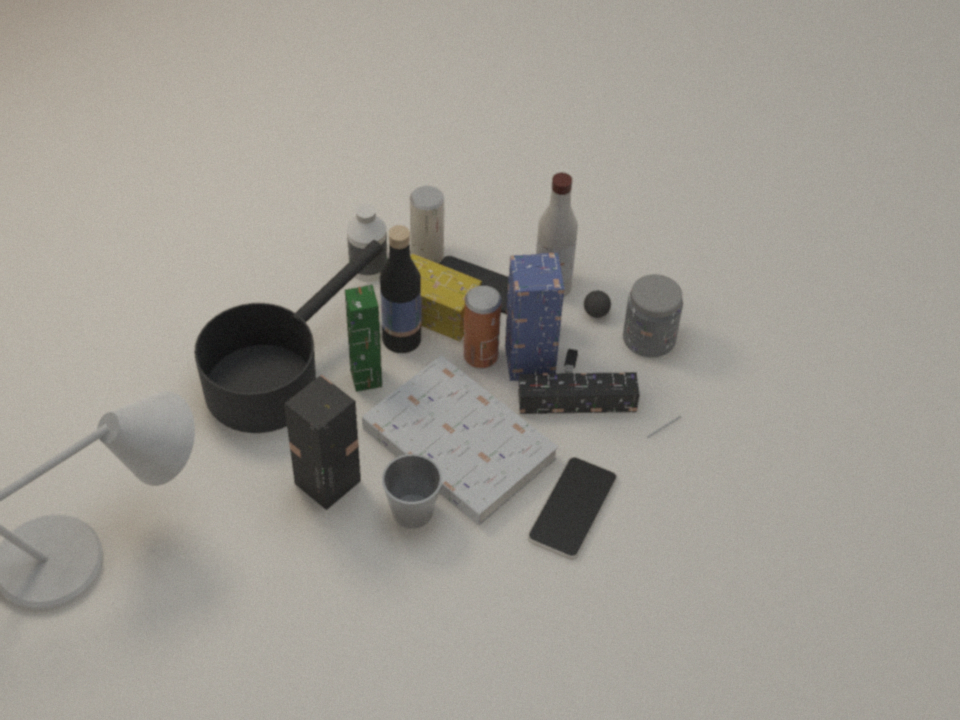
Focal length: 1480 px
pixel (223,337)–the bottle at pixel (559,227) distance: 0.52 metres
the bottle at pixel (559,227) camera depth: 2.19 metres
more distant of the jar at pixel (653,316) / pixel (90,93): pixel (90,93)
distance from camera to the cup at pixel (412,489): 2.06 metres
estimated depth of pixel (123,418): 1.86 metres
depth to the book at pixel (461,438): 2.10 metres
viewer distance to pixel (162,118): 2.55 metres
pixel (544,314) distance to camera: 2.09 metres
